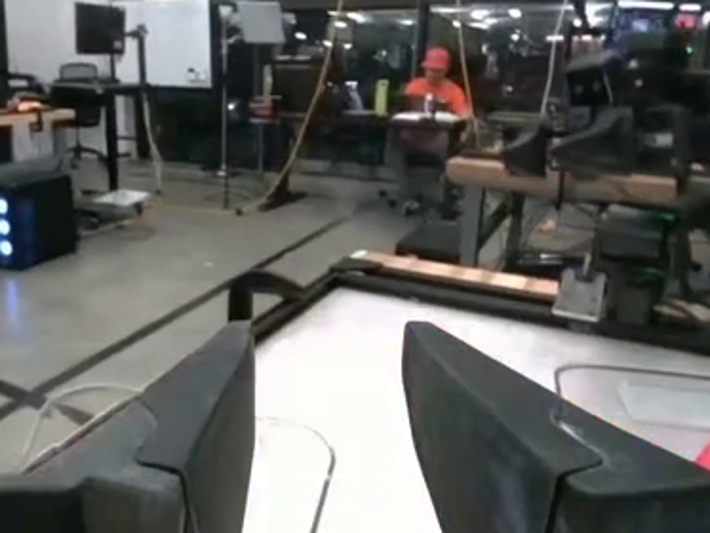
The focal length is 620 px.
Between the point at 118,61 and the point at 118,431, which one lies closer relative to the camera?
the point at 118,431

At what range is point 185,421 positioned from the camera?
68 millimetres

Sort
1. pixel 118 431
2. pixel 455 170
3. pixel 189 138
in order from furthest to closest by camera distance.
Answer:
pixel 189 138, pixel 455 170, pixel 118 431

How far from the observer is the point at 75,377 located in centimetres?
206.2

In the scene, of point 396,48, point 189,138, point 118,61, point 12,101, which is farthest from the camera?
point 189,138

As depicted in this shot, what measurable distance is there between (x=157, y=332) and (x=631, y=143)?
2.18 metres

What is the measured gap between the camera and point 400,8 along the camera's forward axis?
14.046 feet

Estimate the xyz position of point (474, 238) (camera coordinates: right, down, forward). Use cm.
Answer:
(37.7, -9.1, 205.1)

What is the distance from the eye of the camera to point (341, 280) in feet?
2.82

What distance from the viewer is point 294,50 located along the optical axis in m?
4.35

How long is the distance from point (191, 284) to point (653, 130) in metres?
2.62

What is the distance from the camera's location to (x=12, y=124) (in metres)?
2.88

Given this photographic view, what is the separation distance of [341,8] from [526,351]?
4060 millimetres

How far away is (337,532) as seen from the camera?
0.42m

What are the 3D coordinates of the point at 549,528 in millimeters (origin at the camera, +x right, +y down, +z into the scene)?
(19, 26, 65)

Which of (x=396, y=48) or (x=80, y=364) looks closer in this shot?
(x=80, y=364)

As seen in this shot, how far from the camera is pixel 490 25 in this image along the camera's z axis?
13.883 ft

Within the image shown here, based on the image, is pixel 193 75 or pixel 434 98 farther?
pixel 193 75

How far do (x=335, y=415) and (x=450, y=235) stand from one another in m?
2.01

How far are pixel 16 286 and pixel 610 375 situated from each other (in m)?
2.85

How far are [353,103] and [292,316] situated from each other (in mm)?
3502

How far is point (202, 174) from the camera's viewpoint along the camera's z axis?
504.3 cm

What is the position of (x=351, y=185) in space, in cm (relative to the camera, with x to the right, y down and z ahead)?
(-4.5, -65.2, 497.5)
